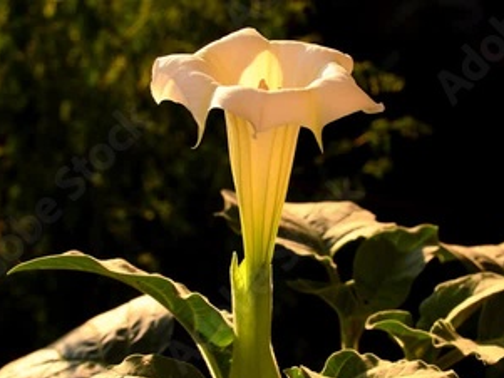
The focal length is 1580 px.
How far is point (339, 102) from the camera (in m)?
0.64
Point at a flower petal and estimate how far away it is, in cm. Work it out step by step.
Pixel: (263, 82)
Edge pixels: (153, 74), (382, 106)
Span in pixels = sqrt((382 - 153)^2 + (106 - 74)^2) = 231 px
True span ≈ 9.7 cm
Depth = focal length * true span / span in pixels = 1580 * 9.7 / 231 = 66.3 cm
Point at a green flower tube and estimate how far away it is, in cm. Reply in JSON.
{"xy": [258, 166], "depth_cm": 69.2}
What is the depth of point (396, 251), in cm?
85.4
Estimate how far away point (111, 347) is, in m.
0.82
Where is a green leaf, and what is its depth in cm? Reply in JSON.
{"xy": [64, 360], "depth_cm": 81.4}
